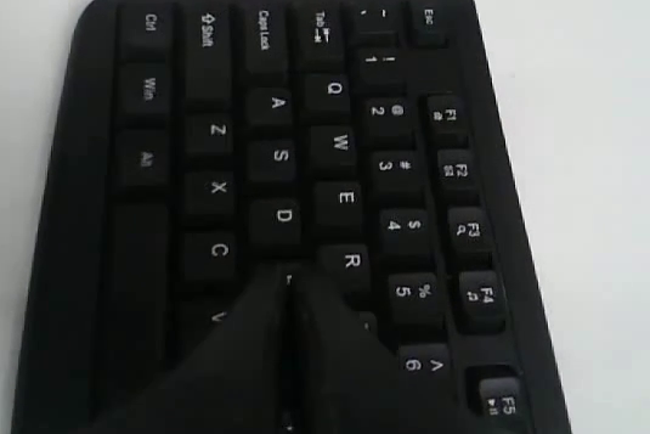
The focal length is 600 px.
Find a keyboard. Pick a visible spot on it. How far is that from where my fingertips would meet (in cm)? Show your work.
Where the fingertips would meet: at (288, 338), depth ≈ 12.0 cm
Keyboard: at (239, 133), depth ≈ 18.5 cm
Ahead = object depth - fingertip depth = 18.5 - 12.0 = 6.5 cm
Right of the fingertips ≈ -1.4 cm
Down from the fingertips ≈ -4.5 cm
Total distance = √(ahead² + right² + down²) = √(6.5² + (-1.4)² + (-4.5)²) = 8.0 cm
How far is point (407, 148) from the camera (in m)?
0.189
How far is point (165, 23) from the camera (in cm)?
19.7
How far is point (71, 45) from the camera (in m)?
0.202
